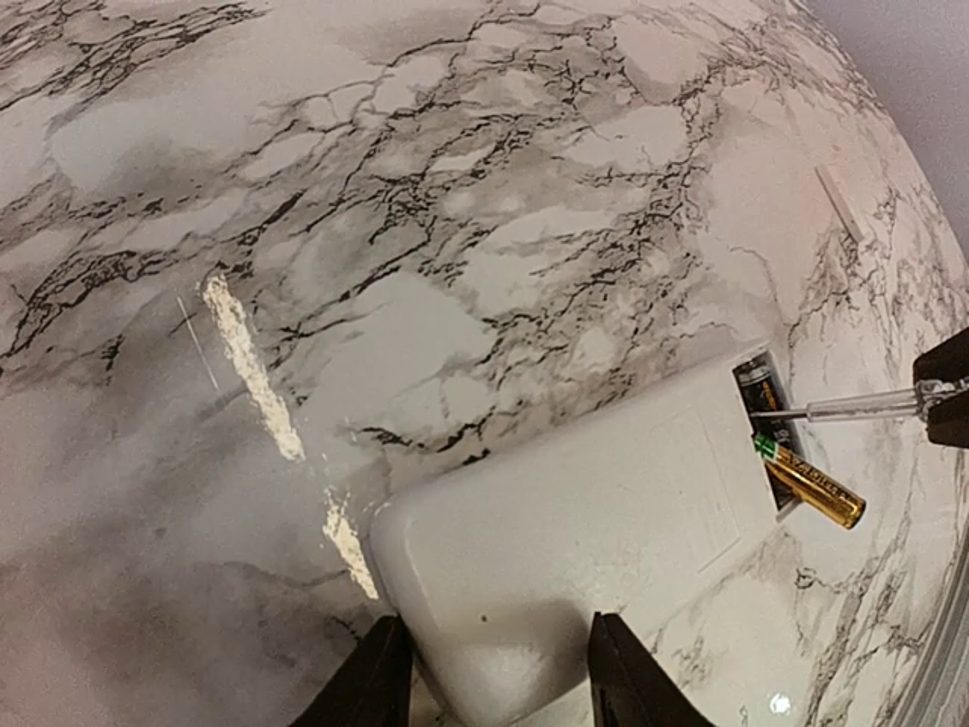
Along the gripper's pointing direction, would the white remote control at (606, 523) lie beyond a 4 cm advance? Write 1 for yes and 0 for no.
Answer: 0
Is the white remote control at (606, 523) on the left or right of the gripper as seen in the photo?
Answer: right
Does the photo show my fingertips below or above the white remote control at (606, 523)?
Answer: below
